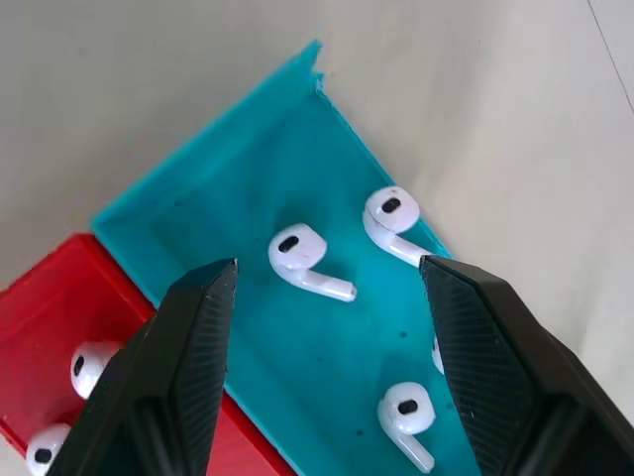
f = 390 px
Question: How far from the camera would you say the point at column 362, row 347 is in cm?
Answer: The depth is 15.0 cm.

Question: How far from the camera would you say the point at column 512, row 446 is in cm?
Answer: The depth is 6.2 cm.

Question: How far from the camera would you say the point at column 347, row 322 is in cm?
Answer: The depth is 14.9 cm.

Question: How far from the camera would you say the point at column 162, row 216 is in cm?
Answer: The depth is 14.0 cm.

